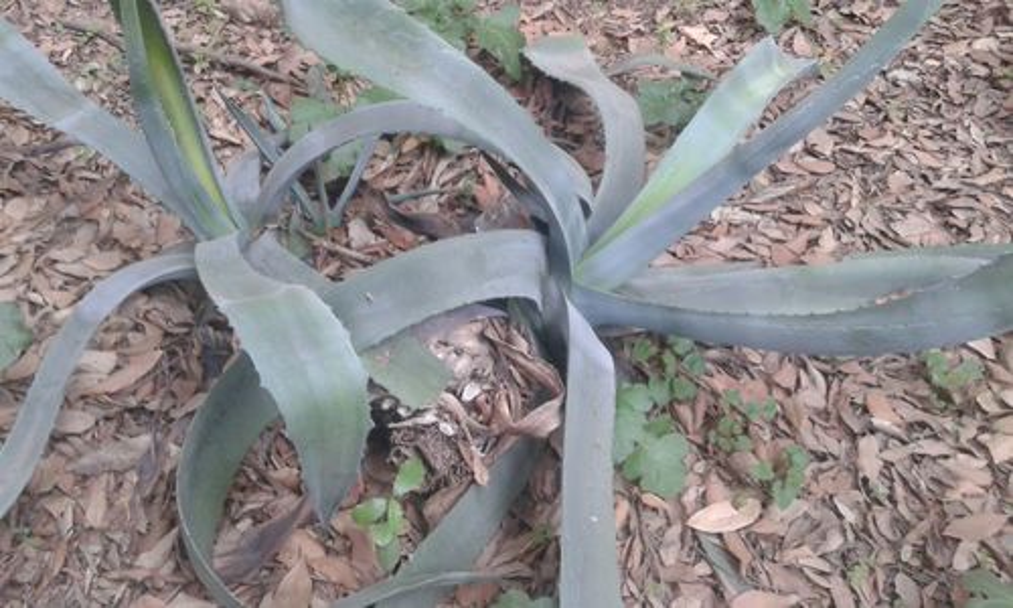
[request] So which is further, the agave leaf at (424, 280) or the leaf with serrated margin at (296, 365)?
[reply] The agave leaf
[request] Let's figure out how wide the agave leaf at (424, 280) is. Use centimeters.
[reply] 8.2 centimeters
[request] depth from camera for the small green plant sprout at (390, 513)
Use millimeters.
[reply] 1728 millimeters
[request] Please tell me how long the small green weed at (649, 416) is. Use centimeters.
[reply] 18.7 centimeters
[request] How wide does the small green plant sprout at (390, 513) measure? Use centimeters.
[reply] 5.4 centimeters
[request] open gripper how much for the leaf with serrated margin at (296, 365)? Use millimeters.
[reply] 97 millimeters
